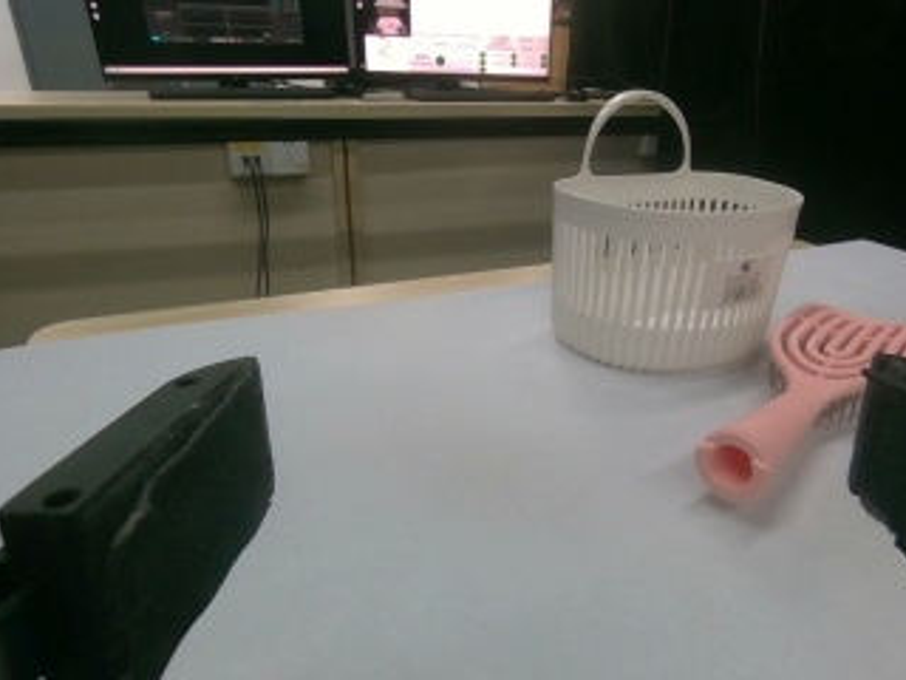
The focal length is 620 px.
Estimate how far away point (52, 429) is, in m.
0.300
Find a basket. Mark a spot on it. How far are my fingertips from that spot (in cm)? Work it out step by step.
Where the fingertips would meet: at (552, 381), depth ~ 11.4 cm
Basket: at (672, 239), depth ~ 33.1 cm
Ahead = object depth - fingertip depth = 33.1 - 11.4 = 21.7 cm
Right of the fingertips ~ 8.3 cm
Down from the fingertips ~ -6.2 cm
Distance = sqrt(ahead**2 + right**2 + down**2) = sqrt(21.7**2 + 8.3**2 + (-6.2)**2) = 24.0 cm
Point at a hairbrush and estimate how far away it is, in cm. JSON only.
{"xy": [825, 341], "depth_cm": 34.9}
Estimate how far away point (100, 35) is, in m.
1.457
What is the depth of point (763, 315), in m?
0.380
